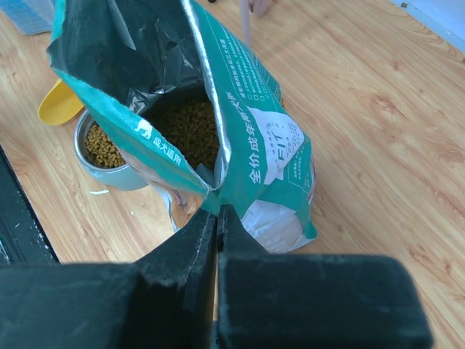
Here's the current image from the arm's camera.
The fingertips would draw level with the bag at column 146, row 57 after a forward move of 12.6 centimetres.
For the fingers to line up with the bag at column 146, row 57, the hand should shift 5.6 centimetres left.
